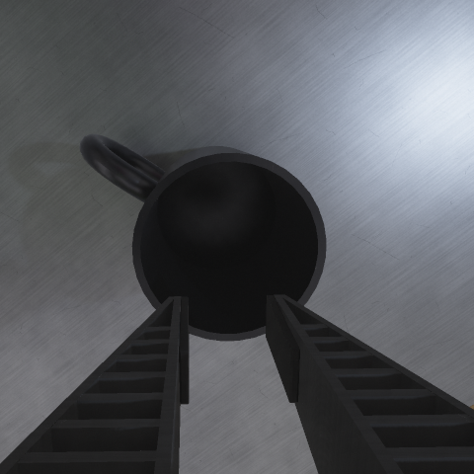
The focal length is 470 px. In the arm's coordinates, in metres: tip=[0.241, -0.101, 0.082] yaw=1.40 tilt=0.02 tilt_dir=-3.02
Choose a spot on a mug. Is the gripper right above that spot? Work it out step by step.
Mug: pixel (217, 233)
Where the gripper would land: (211, 238)
Offset right in the image ≈ 0.003 m
Offset up in the image ≈ 0.002 m
Image right, in the arm's axes = (cos(yaw), sin(yaw)) = (cos(1.40), sin(1.40)) = (0.170, 0.985)
Image up, in the arm's axes = (-sin(yaw), cos(yaw)) = (-0.985, 0.170)
Move = offset right × image right + offset up × image up = 0.003 × (0.170, 0.985) + 0.002 × (-0.985, 0.170) = (-0.001, 0.003) m
Goal = tip + move = (0.241, -0.101) + (-0.001, 0.003) = (0.240, -0.098) m
Distance to move = √((-0.001)² + 0.003²) = 0.003 m
Lined up (within 0.02 m)? 0.003 < 0.02, so yes
